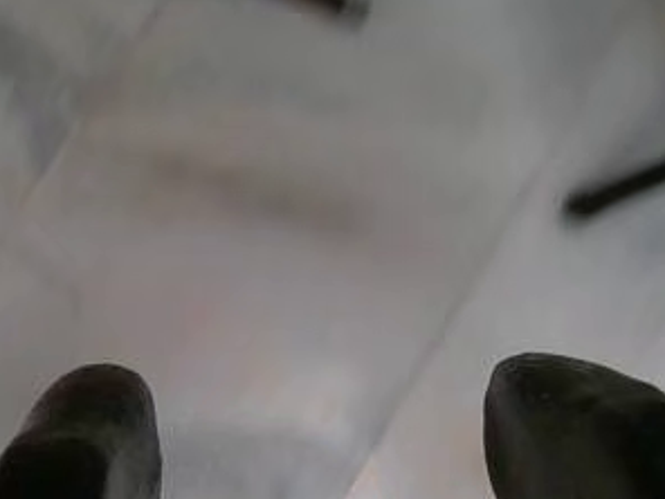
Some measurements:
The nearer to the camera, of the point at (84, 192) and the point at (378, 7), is the point at (84, 192).
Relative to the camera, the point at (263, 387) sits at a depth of 65.0 cm.
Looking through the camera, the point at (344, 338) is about 66.5 cm away.
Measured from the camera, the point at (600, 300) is 69.4 cm away.
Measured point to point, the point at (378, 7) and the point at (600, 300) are 30.9 cm apart.
